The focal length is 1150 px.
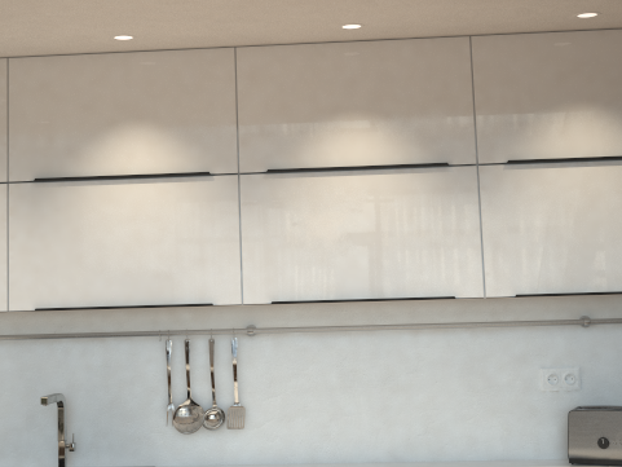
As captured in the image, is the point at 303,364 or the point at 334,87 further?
the point at 303,364

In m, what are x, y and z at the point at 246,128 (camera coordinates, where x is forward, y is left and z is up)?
(4.17, 0.24, 0.38)

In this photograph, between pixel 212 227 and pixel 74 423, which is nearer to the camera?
pixel 212 227

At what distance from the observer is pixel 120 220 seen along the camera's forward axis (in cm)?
418

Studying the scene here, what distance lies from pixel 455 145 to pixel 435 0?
682 mm

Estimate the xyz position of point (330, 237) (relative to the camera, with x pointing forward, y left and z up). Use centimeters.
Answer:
(414, -7, -1)

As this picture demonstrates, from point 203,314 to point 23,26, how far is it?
53.2 inches

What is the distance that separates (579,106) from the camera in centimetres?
414

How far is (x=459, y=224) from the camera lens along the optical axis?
4.13m

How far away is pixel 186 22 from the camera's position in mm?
3784

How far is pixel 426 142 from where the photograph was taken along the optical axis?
4.15 meters

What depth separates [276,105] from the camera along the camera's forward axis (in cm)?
417

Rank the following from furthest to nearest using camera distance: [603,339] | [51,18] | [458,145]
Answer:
[603,339]
[458,145]
[51,18]

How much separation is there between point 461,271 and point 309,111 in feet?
2.58

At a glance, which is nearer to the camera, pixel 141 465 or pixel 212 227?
pixel 212 227

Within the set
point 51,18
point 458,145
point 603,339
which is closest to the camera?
point 51,18

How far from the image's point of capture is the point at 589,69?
13.6 feet

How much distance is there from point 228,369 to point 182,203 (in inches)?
27.7

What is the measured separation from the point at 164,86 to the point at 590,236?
1620mm

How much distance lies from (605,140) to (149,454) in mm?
2067

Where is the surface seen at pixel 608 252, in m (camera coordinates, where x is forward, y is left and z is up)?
(4.11, -1.04, -0.06)

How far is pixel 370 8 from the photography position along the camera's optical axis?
12.1 ft

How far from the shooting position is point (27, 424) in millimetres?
4476
